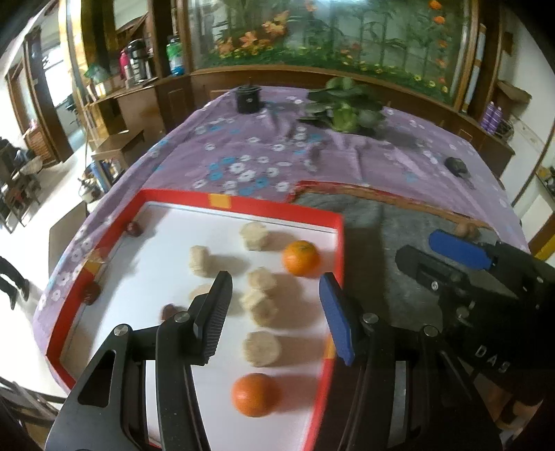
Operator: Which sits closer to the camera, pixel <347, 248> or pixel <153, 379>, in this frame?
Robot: Pixel <153, 379>
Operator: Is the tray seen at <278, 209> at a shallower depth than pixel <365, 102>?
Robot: Yes
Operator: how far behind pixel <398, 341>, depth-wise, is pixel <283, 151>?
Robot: Approx. 11.0 inches
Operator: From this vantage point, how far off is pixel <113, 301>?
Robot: Approx. 6.6 inches
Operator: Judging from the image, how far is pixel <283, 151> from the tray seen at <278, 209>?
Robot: Approx. 6.3 inches
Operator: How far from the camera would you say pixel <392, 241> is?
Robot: Approx. 8.9 inches
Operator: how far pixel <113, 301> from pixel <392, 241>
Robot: Approx. 12.7 inches
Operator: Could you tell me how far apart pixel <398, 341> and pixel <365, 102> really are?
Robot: Approx. 16.1 inches
